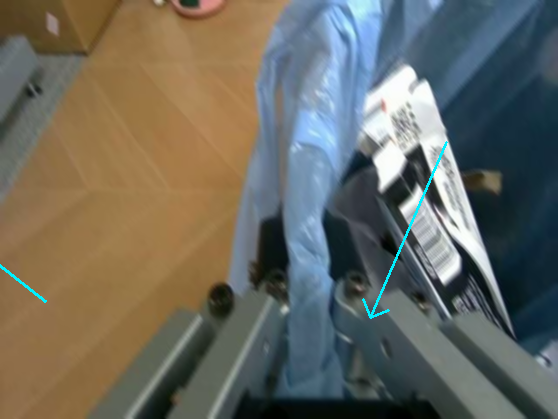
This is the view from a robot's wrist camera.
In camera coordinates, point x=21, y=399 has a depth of 48.3 cm.
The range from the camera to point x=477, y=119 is 20.3 cm.
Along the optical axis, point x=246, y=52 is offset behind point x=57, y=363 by 41.9 cm.
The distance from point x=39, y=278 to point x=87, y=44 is 64.6 cm.
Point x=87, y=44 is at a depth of 93.8 cm.
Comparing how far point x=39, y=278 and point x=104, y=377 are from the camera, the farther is point x=39, y=278.
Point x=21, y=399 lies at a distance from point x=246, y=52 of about 83.8 cm.
